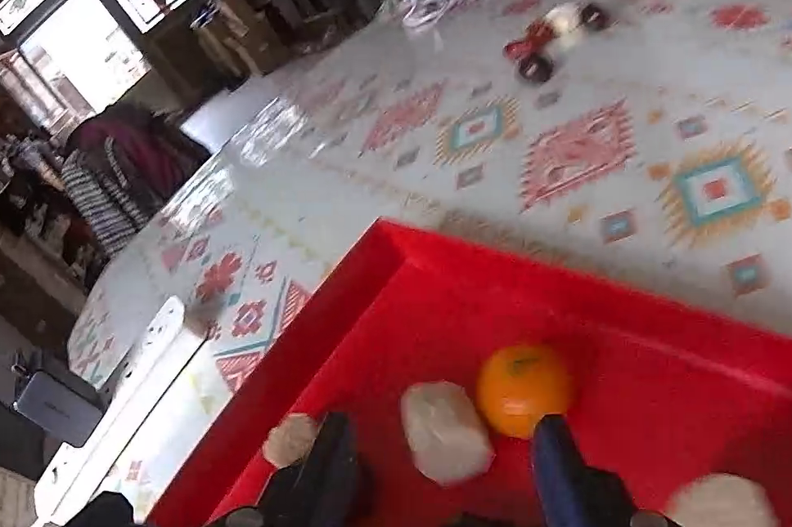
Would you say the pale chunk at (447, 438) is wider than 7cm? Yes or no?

No.

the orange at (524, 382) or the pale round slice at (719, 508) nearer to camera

The pale round slice.

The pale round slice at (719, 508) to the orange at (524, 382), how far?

7.9cm.

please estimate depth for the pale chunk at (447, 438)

17.5cm.

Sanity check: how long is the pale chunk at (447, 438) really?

4.0cm.

